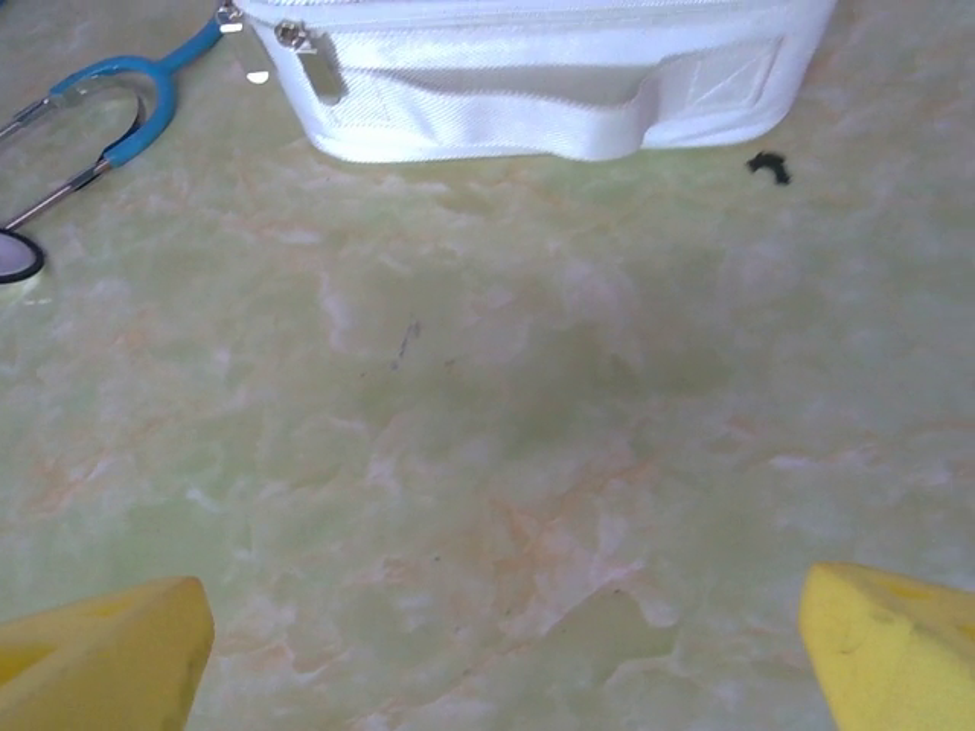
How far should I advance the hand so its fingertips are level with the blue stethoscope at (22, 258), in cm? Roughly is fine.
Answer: ~22 cm
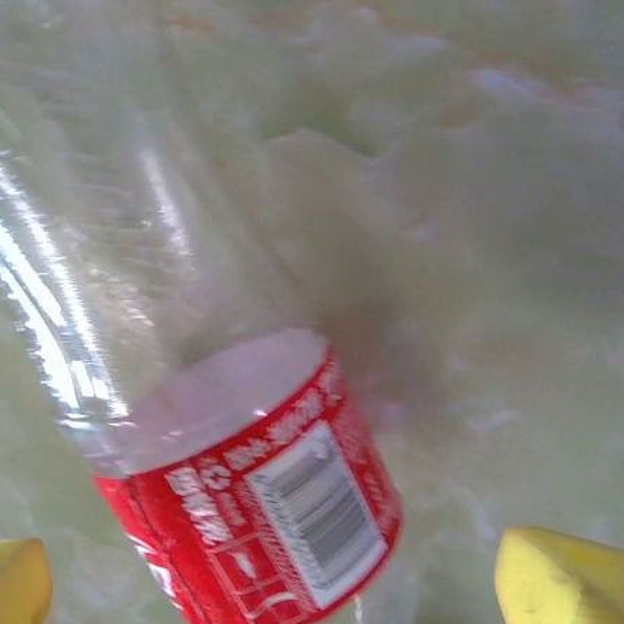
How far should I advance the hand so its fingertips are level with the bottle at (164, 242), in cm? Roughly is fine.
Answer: ~8 cm
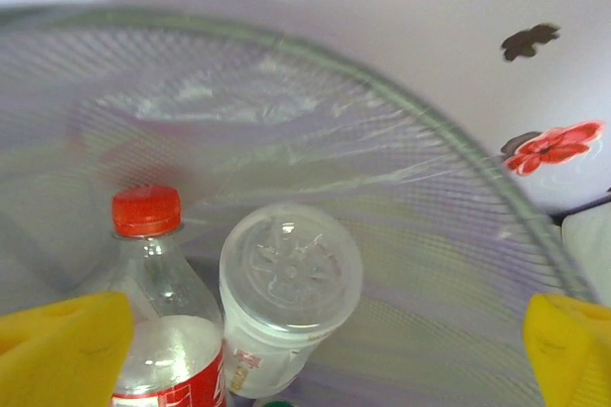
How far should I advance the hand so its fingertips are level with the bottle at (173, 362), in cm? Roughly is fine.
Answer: ~4 cm
